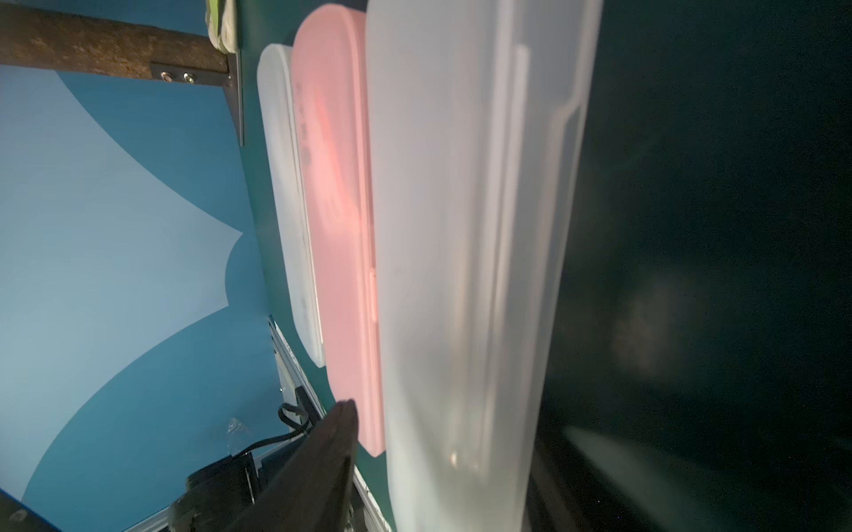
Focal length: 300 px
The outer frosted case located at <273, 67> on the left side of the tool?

Yes

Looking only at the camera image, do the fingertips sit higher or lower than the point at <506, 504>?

Higher

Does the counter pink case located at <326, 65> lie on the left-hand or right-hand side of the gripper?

Left

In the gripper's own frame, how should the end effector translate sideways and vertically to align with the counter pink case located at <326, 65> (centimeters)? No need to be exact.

4 cm to the left, then 10 cm up

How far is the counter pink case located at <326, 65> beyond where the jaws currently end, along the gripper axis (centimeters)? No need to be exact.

7 cm

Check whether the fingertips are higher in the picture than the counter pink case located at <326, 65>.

No

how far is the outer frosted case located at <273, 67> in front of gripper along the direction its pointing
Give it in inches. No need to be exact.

6 in

